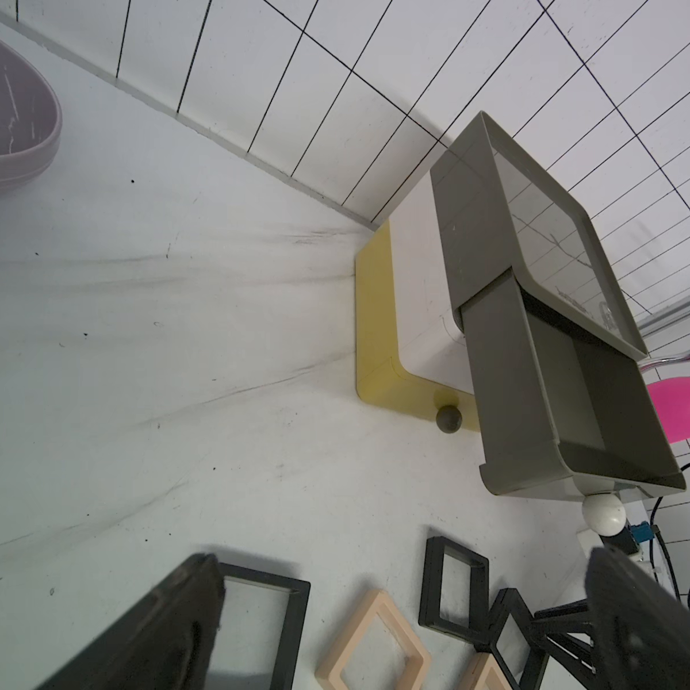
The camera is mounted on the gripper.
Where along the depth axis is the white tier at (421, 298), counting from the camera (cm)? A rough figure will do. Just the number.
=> 35
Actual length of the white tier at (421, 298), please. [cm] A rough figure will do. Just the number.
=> 19
